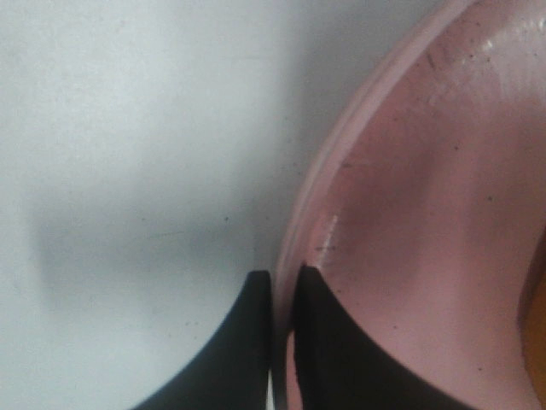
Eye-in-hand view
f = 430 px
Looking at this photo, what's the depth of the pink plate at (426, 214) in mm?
125 mm
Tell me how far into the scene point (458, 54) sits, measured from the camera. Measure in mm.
111 mm
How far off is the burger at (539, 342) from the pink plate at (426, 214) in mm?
56 mm
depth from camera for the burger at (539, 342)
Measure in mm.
134 mm
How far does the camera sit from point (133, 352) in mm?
126 mm
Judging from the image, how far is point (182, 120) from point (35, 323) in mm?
70 mm
